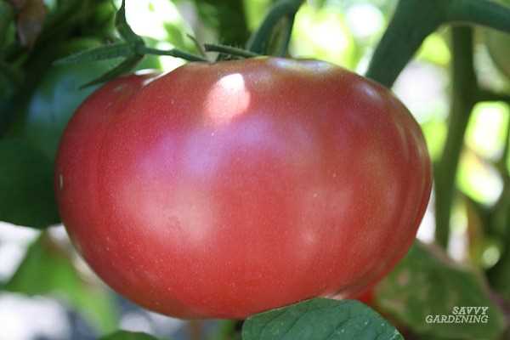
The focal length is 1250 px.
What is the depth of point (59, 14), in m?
0.422
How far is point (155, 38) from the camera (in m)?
0.406
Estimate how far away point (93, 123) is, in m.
0.363
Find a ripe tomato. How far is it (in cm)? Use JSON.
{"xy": [241, 185], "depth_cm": 33.6}
